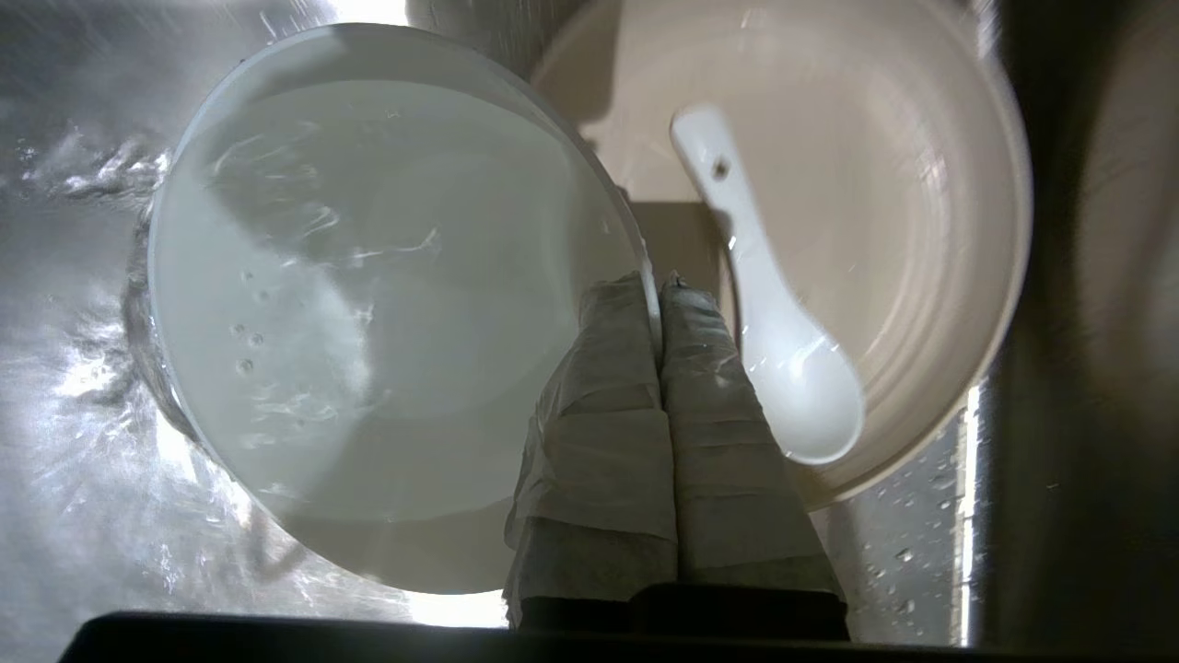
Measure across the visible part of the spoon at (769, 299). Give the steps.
Actual size ≈ 14.5 cm
Edges: (686, 109), (839, 457)
Size in the image = sqrt((839 - 686)^2 + (457 - 109)^2) = 380 px
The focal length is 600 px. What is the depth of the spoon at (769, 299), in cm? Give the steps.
Distance from the camera = focal length * actual size / size in the image = 600 * 14.5 / 380 = 22.9 cm
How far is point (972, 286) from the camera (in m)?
0.236
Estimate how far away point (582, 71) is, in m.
0.205
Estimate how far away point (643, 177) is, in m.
0.221
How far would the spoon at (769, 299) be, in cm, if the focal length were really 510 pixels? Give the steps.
Distance from the camera = focal length * actual size / size in the image = 510 * 14.5 / 380 = 19.5 cm
